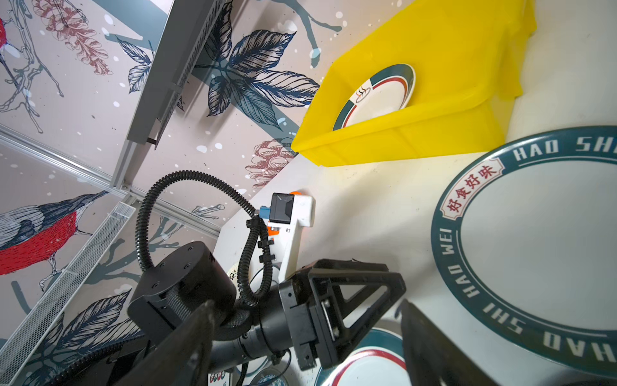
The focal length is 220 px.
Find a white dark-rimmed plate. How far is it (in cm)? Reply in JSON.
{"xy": [523, 232], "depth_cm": 19.9}
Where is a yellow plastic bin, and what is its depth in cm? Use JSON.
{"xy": [461, 42], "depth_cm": 36.2}
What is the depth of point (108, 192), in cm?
80.1
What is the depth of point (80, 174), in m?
0.758
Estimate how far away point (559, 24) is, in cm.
25.7
